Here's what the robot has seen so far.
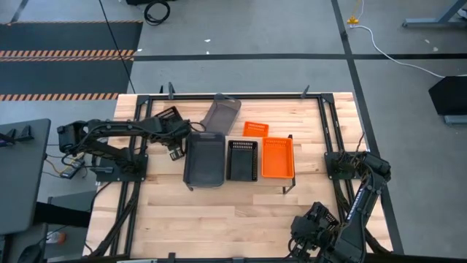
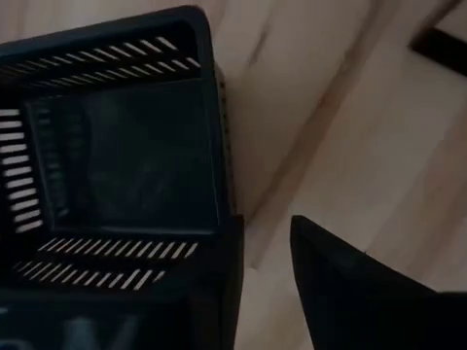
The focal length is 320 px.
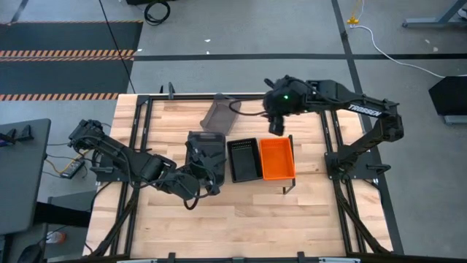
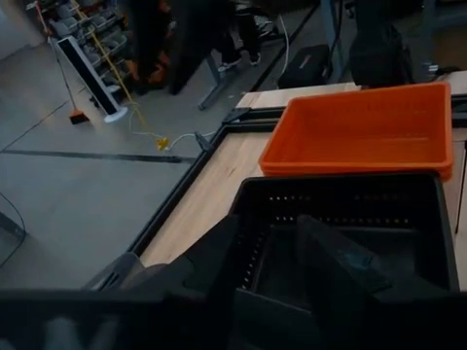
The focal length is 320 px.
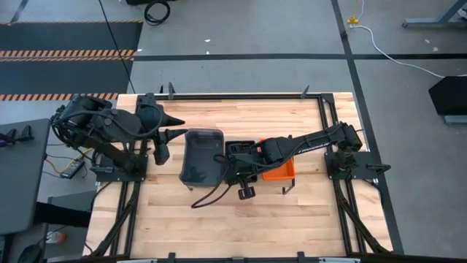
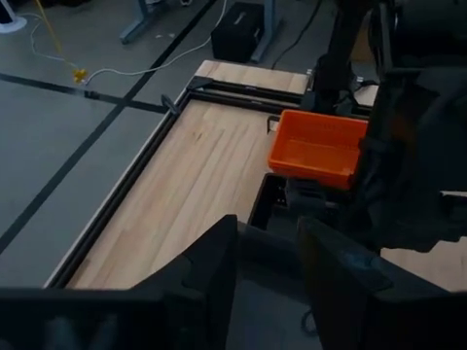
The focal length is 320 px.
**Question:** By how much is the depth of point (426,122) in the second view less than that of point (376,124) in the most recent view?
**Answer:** 5.7 inches

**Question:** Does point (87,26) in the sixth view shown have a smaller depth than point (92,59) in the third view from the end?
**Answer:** yes

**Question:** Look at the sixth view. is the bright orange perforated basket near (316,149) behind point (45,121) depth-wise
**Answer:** no

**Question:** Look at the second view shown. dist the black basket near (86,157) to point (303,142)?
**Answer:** approx. 4.9 inches

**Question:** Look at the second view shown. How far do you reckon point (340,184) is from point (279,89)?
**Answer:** approx. 2.1 inches

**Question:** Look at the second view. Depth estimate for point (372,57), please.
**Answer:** approx. 5.1 inches

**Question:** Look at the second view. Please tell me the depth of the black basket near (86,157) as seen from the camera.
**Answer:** approx. 7.3 inches

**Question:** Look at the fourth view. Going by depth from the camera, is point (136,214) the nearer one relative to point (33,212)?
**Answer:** yes

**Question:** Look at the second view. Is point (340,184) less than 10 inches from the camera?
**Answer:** yes

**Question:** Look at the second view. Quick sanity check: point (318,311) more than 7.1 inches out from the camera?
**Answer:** no

